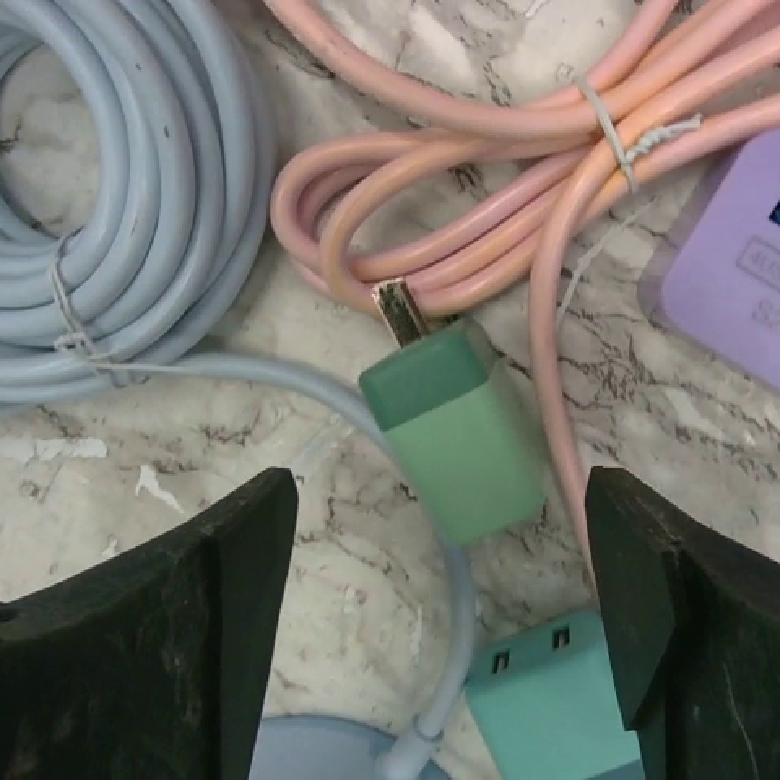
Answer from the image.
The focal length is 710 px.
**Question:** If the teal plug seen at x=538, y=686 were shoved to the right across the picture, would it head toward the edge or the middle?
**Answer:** the edge

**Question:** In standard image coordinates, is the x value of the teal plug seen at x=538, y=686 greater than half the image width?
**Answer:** yes

